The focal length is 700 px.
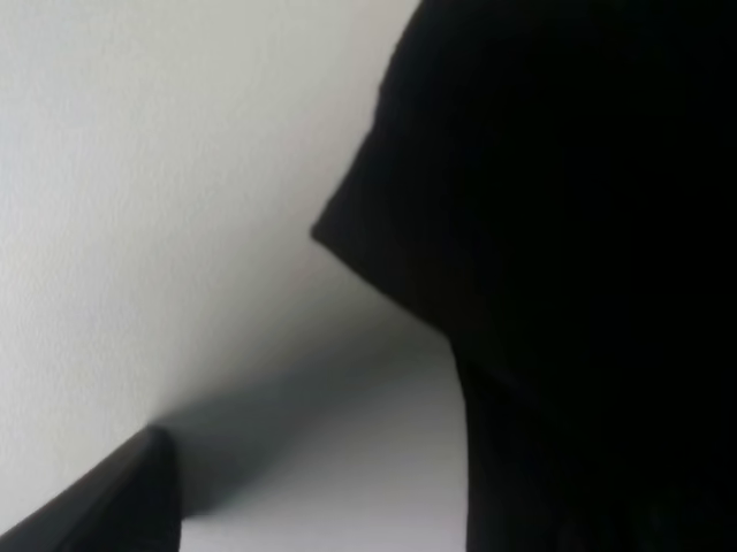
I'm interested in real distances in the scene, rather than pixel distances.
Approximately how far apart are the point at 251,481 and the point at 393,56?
78mm

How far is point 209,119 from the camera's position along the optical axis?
0.352 ft

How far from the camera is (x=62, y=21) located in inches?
3.97

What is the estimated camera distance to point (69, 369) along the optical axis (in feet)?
0.390

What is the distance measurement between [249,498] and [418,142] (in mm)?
72

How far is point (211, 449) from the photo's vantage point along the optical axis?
12.6 centimetres

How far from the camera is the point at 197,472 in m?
0.127

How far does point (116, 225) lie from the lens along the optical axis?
0.367ft

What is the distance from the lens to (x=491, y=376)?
120mm

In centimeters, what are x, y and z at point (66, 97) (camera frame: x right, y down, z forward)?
(-4.4, -2.6, 10.4)

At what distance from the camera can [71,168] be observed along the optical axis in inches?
4.25

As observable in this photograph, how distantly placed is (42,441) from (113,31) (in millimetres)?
70

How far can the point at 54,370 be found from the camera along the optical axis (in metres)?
0.119

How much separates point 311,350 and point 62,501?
46 mm

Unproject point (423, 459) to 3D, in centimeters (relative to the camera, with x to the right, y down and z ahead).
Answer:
(1.0, 3.4, 12.9)

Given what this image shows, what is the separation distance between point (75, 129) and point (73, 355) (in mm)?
38

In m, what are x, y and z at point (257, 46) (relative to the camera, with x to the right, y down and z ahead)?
(-0.016, -0.034, 0.104)
